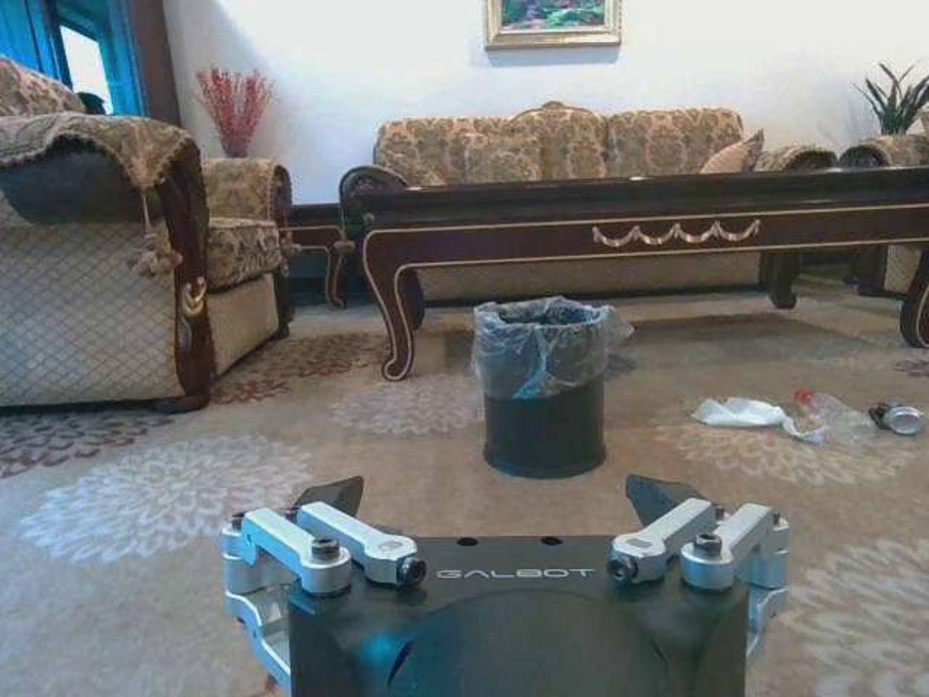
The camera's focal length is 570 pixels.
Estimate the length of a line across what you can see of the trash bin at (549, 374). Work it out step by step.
Physical size: about 34.1 cm
Edge pixels: (543, 476), (555, 298)
Size in pixels = sqrt((555 - 543)^2 + (476 - 298)^2) = 178 px
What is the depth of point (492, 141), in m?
3.052
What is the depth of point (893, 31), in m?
3.390
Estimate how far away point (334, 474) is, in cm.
103.6
